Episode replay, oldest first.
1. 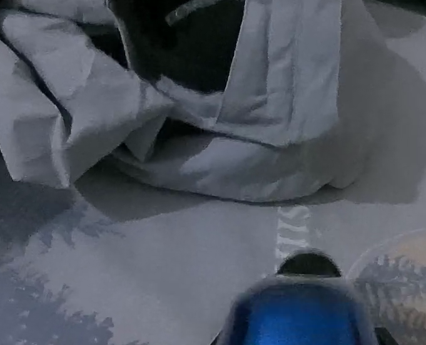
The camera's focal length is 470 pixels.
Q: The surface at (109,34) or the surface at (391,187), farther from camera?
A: surface at (391,187)
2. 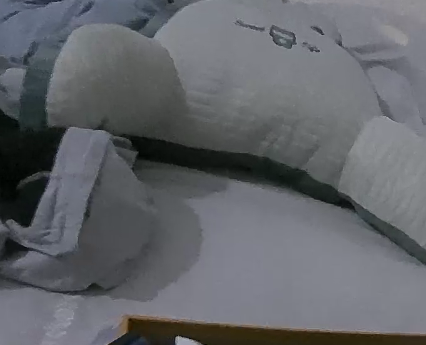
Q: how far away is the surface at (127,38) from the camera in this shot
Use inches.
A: 25.2
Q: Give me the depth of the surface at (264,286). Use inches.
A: 22.4
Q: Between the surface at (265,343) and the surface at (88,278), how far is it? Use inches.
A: 8.7
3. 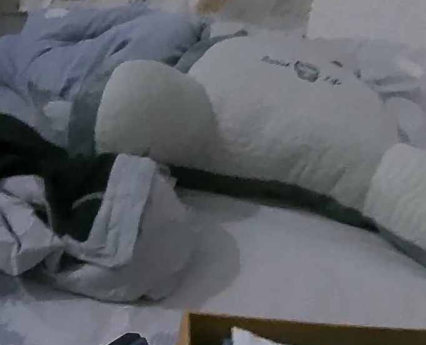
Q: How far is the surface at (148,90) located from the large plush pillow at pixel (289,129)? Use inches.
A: 10.2
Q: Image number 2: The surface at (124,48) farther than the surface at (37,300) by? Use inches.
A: 6.8
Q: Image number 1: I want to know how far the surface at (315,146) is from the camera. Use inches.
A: 9.8
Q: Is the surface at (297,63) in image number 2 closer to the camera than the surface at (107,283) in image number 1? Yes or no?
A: No
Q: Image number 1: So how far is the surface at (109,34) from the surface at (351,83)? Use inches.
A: 5.6
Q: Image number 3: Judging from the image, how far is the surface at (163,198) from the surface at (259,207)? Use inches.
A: 12.3
